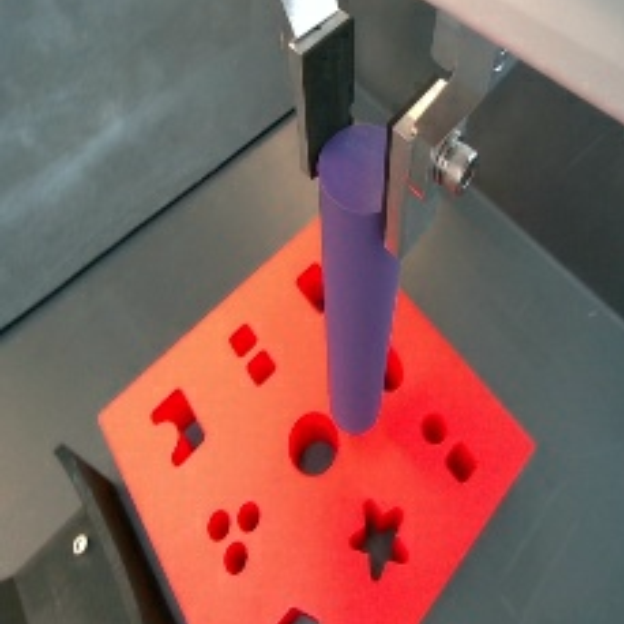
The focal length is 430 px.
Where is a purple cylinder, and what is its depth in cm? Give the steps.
Location: (361, 276)
Opposite edges: (326, 280), (397, 277)
Apparent size = √((397 - 326)² + (280 - 277)²) = 71 px
Real size ≈ 2.9 cm
Distance = focal length × real size / apparent size = 430 × 2.9 / 71 = 17.6 cm
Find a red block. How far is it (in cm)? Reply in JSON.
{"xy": [252, 505], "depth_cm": 29.1}
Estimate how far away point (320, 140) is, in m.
0.15
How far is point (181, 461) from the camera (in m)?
0.31
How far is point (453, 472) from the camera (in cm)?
32.2
